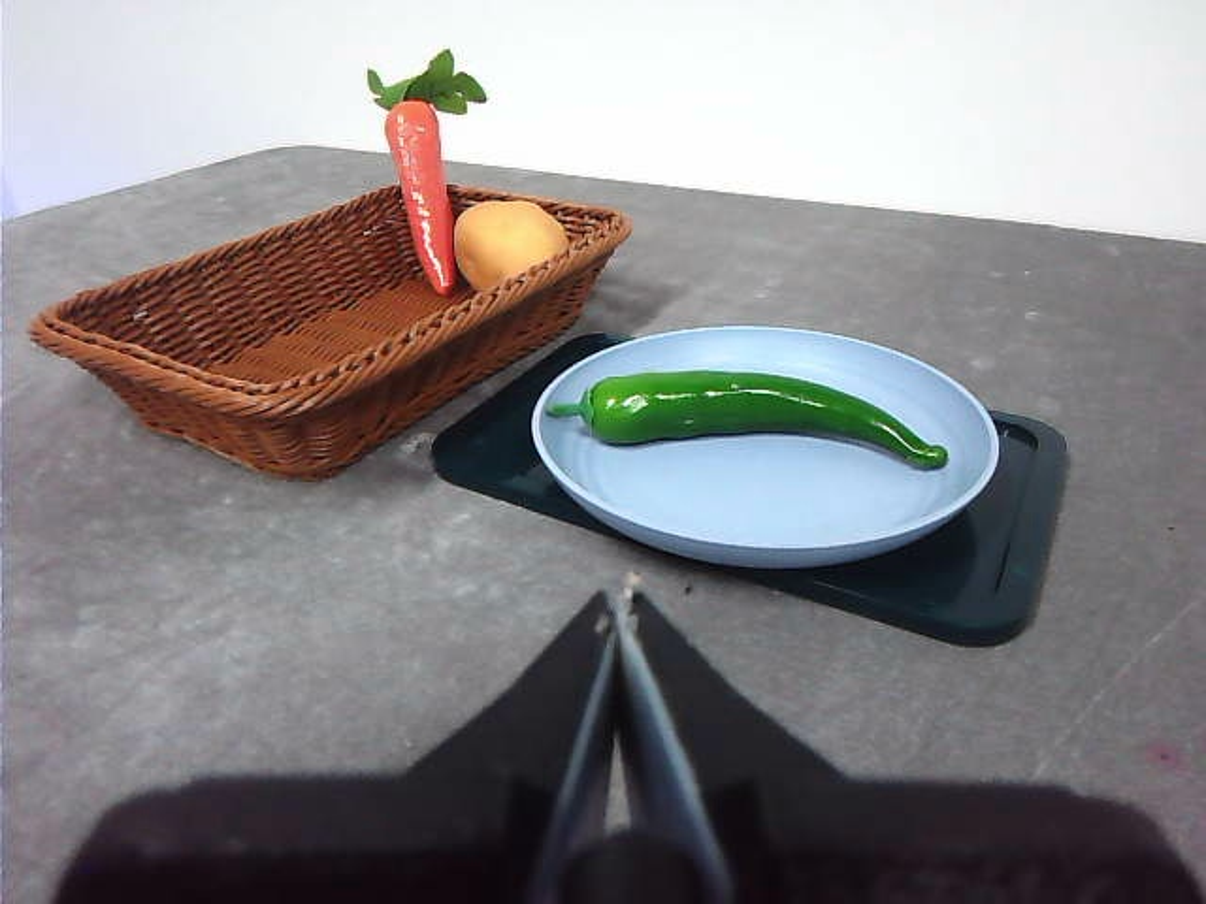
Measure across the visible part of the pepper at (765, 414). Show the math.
Actual span ≈ 14.5 cm
Edge pixels: (580, 401), (905, 424)
Apparent span = √((905 - 580)² + (424 - 401)²) = 326 px
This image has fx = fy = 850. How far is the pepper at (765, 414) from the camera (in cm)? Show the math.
Distance = focal length · actual span / apparent span = 850 · 14.5 / 326 = 37.8 cm
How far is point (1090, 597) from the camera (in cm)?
31.5
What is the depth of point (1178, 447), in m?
0.40
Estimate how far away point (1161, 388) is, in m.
0.45
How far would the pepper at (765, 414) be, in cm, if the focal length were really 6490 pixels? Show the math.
Distance = focal length · actual span / apparent span = 6490 · 14.5 / 326 = 288.7 cm
